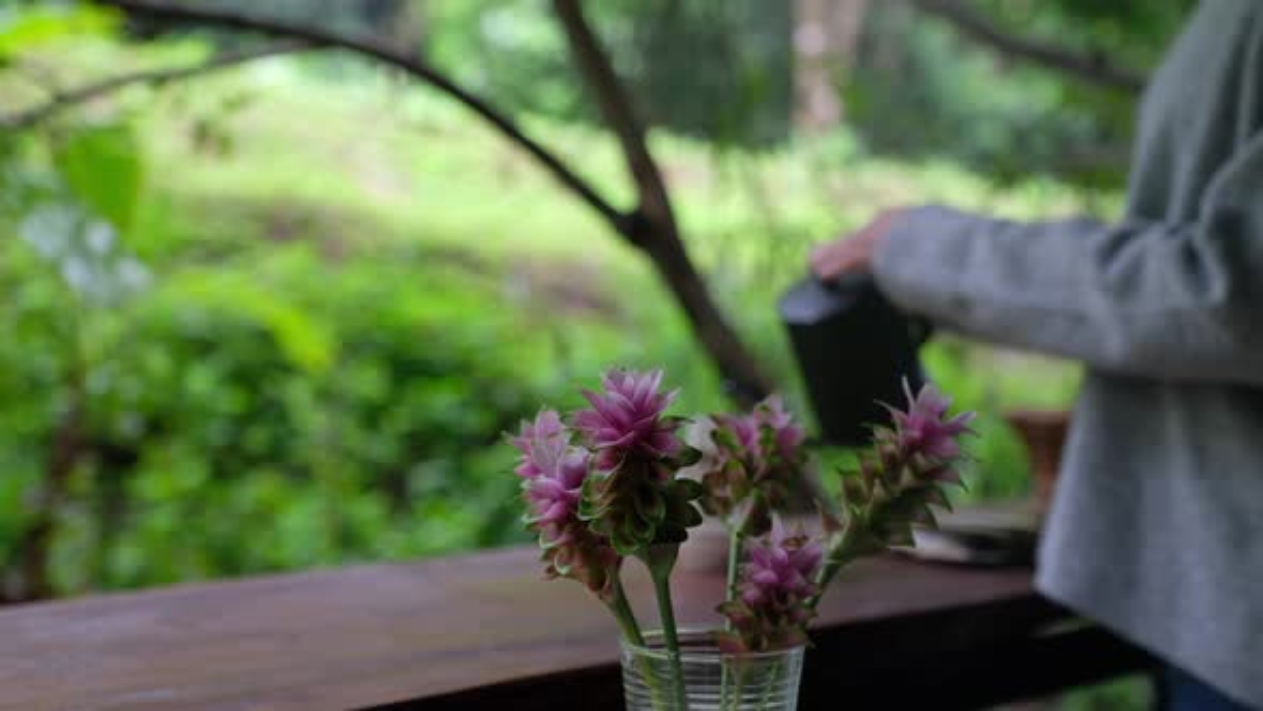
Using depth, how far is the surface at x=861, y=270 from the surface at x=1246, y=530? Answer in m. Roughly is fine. approximately 0.3 m
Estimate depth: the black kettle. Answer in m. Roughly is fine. approximately 1.4 m
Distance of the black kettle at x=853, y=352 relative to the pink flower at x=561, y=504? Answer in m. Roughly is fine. approximately 0.5 m
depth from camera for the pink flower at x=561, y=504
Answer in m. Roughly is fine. approximately 1.0 m
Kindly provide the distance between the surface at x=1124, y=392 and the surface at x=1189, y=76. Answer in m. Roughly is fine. approximately 0.2 m
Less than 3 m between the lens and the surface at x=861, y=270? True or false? true
